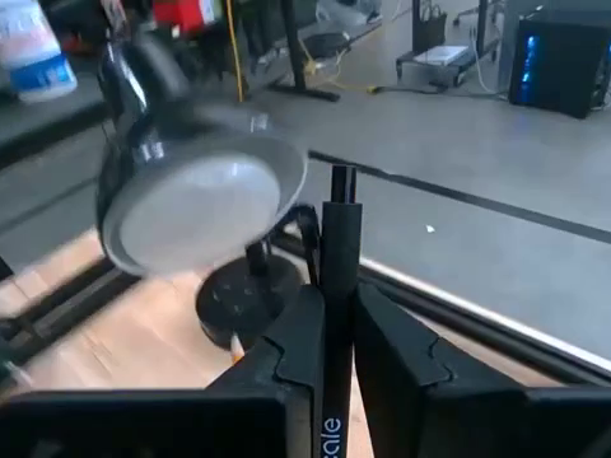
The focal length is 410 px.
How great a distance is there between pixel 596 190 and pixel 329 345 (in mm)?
2160

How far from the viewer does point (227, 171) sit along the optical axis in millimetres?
244

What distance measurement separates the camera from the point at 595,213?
1711 mm

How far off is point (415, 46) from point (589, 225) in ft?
6.285

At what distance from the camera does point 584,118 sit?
2.301 m

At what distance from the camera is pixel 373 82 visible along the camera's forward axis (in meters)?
3.112

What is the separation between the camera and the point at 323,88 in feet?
10.493

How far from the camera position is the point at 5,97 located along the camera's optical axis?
0.852m

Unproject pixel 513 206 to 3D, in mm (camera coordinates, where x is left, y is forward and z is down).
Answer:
(-914, 1815, -98)

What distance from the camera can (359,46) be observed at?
3667 millimetres

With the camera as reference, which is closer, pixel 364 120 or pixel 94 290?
pixel 94 290

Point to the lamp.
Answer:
[200,202]

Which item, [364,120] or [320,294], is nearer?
[320,294]

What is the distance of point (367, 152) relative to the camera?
7.865 feet

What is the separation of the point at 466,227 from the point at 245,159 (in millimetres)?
1666

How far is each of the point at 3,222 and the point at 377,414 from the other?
2.937m

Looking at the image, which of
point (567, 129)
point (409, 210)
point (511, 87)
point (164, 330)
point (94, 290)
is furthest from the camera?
point (511, 87)

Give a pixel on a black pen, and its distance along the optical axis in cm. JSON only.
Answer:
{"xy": [341, 260], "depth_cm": 9.8}

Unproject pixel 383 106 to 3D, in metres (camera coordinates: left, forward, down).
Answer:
(-0.537, 2.841, -0.843)
